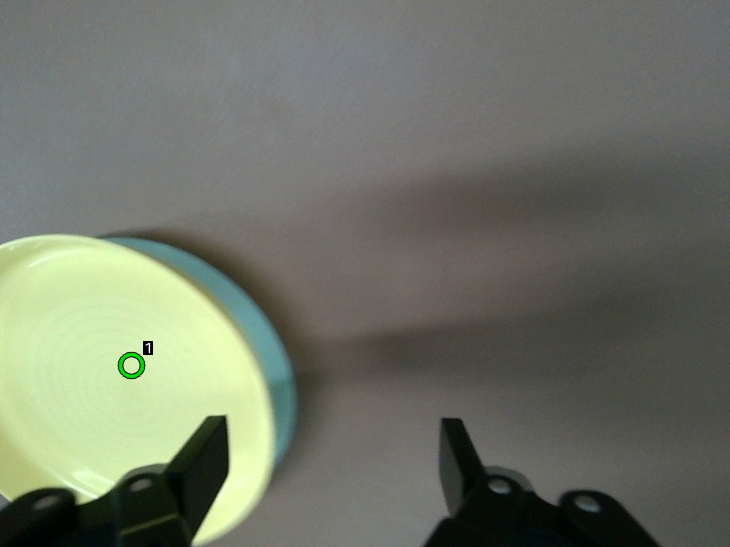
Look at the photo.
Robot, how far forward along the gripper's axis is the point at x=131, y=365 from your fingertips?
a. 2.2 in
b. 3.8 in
b
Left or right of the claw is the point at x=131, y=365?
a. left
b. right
a
